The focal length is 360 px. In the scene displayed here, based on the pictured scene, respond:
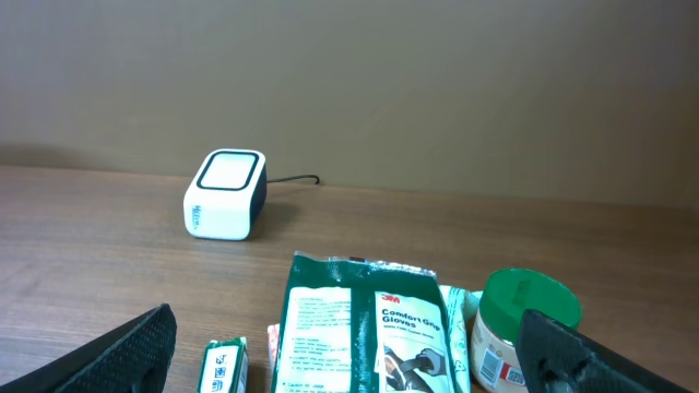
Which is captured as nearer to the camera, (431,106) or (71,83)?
(431,106)

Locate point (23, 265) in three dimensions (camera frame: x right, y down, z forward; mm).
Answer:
(-376, 82, 409)

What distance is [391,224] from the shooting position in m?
0.518

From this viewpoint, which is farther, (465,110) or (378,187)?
(378,187)

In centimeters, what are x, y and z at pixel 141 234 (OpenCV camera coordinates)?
(-27.8, 5.3, 47.8)

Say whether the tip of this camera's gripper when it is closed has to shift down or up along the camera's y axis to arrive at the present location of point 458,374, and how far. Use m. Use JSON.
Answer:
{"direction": "down", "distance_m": 0.100}

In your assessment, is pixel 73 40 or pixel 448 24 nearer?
pixel 448 24

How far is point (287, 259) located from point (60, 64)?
21.40 inches

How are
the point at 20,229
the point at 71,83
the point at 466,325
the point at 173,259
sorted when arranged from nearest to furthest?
the point at 466,325 < the point at 173,259 < the point at 20,229 < the point at 71,83

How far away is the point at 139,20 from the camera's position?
1.828 ft

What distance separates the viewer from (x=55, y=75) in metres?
0.612

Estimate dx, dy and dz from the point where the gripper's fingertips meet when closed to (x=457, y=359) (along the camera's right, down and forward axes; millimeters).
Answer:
(86, 92, 177)

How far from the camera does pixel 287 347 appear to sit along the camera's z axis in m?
0.258

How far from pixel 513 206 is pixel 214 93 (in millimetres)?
531

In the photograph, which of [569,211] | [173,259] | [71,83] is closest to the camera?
[173,259]

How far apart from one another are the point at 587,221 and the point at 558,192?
0.078 meters

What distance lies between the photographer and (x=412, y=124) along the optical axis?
58.3 cm

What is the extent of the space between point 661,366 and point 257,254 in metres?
0.416

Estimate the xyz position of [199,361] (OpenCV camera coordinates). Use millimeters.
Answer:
(-124, 141, 298)

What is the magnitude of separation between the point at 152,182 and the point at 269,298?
0.398 m

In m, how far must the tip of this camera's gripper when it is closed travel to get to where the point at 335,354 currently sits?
0.176

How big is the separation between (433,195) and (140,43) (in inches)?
21.48

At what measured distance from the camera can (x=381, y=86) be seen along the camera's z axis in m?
0.562

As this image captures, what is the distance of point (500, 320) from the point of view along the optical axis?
0.251 meters

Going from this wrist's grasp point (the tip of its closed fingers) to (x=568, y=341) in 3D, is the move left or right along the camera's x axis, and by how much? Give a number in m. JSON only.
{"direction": "right", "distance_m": 0.047}

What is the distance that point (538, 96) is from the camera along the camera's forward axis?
1.780ft

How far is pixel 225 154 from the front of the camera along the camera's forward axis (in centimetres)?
51.8
